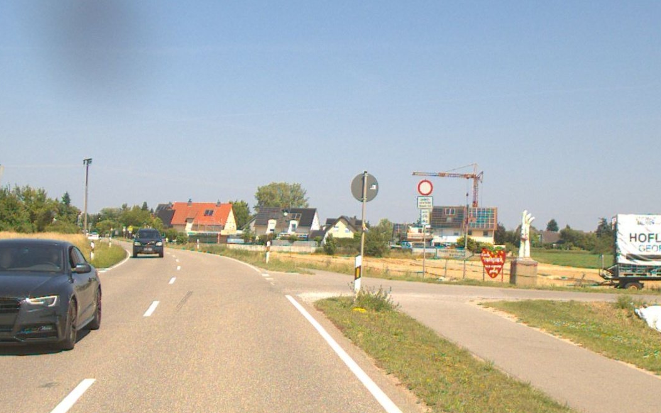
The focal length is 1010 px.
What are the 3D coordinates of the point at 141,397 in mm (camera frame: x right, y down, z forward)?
(-1750, 1687, 9286)

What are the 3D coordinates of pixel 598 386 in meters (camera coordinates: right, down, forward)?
(3.29, 2.10, 12.60)

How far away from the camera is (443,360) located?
13317mm

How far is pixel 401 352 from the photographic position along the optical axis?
13.3m

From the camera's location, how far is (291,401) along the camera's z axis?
30.3 feet

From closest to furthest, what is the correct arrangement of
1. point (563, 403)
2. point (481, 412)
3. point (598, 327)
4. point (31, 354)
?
point (481, 412)
point (563, 403)
point (31, 354)
point (598, 327)

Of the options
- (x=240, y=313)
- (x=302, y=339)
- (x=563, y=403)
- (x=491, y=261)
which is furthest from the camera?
(x=491, y=261)

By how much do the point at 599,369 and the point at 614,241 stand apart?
90.3 ft

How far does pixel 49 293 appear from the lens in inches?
525

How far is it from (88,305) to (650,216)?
30233 mm

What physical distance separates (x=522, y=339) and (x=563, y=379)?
16.0ft

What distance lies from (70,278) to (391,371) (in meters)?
4.87

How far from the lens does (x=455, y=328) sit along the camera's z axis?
63.4ft

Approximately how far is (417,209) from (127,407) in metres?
29.8

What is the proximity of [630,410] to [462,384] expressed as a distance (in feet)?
5.68

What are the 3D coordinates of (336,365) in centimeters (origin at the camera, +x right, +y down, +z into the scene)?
(7, 177, 1180)

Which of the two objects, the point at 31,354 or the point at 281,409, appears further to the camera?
the point at 31,354

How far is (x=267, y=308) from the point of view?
793 inches

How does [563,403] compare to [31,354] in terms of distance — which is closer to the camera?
[563,403]

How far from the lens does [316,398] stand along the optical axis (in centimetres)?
939

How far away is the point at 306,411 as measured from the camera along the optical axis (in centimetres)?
870

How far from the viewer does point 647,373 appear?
14.4 metres

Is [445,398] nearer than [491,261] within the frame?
Yes
